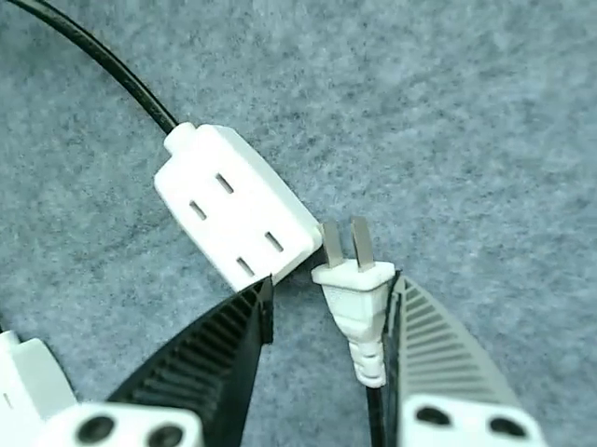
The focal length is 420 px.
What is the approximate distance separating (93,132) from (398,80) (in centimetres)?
10.9

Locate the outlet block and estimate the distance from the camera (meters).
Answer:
(237, 209), 0.125 meters

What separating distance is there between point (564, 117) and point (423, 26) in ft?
0.148

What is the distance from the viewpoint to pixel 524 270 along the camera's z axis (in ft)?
0.406

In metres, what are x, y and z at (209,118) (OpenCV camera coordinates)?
(-0.030, -0.035, 0.141)

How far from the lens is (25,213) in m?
0.171

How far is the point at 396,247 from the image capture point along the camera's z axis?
0.132 meters

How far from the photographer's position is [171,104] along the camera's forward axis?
14.4cm

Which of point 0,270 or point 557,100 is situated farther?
point 0,270

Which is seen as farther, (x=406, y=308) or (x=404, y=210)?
(x=404, y=210)

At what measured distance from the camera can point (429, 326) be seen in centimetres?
10.0

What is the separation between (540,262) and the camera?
0.122 m

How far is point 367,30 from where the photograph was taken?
0.398ft

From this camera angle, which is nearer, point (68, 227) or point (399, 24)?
point (399, 24)

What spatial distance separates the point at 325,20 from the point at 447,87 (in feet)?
0.133

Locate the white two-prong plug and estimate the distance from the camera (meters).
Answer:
(354,289), 0.117 meters

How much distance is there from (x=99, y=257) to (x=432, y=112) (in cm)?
13.2

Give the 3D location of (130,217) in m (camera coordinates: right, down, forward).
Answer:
(-0.063, -0.002, 0.158)

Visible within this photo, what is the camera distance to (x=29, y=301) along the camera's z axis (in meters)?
0.179
